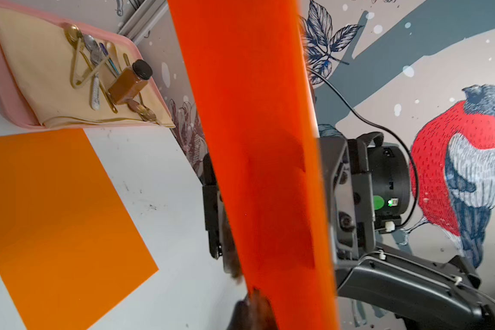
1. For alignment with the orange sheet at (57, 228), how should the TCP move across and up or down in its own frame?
0.287 m to the left, 0.211 m down.
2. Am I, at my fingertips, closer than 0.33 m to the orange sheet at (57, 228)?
No.
